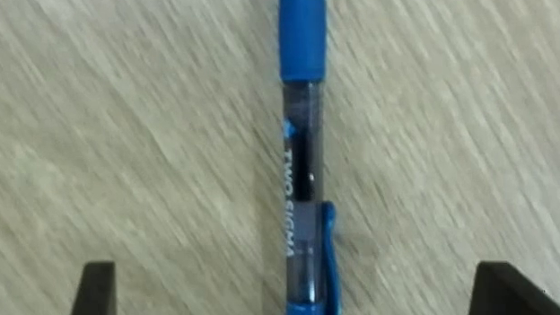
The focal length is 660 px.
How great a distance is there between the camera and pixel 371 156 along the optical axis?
178 millimetres

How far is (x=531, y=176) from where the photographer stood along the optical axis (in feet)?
0.602

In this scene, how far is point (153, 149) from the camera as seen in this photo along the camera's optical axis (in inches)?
6.73

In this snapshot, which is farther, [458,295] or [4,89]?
[458,295]

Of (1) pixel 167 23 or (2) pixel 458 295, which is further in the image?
(2) pixel 458 295

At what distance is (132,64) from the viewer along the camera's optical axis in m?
0.167

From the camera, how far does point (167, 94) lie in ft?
0.554

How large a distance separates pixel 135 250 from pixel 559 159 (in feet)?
0.367

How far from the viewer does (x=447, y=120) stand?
178 millimetres

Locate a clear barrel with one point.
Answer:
(303, 146)

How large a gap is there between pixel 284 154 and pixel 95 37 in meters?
0.057

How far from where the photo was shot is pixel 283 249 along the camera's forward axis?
0.590 ft

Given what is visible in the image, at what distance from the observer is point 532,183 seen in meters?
0.184

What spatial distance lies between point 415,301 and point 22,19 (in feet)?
0.421

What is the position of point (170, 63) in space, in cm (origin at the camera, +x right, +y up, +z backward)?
(-2.8, 2.4, -16.8)

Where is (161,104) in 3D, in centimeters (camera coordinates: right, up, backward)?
(-3.1, 1.4, -16.9)

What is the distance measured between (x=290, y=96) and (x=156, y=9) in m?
0.040
